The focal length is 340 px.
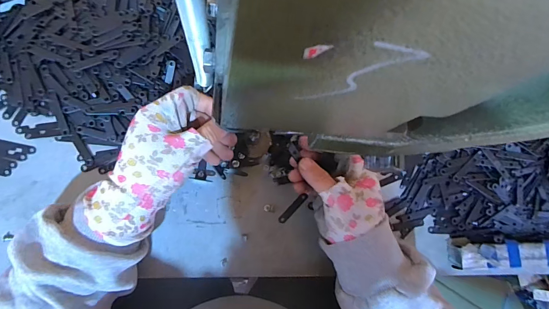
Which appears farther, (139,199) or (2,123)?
(2,123)

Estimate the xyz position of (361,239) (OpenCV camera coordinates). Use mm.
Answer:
(81, 79, 312)

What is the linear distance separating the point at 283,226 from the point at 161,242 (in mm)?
137

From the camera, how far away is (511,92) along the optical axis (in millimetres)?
159

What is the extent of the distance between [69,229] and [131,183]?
2.38 inches

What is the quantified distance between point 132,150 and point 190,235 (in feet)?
0.441

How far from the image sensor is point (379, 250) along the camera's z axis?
314 millimetres

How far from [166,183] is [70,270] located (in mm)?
102

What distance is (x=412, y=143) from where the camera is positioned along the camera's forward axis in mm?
189

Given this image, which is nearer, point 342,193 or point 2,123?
point 342,193

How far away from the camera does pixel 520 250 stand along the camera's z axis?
42.2cm

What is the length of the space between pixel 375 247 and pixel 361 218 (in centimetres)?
3.1

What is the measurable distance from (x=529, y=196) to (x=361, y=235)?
29.6 centimetres

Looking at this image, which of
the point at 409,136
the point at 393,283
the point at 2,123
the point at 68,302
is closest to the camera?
the point at 409,136

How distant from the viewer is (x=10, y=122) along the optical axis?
0.357m

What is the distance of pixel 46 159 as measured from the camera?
1.180 feet

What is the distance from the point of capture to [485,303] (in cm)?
95.1

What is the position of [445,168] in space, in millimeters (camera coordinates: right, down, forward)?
(219, 18, 434)

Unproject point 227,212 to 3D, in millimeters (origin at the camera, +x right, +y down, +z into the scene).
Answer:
(-54, 66, 385)

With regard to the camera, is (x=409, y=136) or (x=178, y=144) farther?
(x=178, y=144)

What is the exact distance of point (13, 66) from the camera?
358mm

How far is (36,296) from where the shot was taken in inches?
10.31

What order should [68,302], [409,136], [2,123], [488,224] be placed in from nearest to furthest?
1. [409,136]
2. [68,302]
3. [2,123]
4. [488,224]
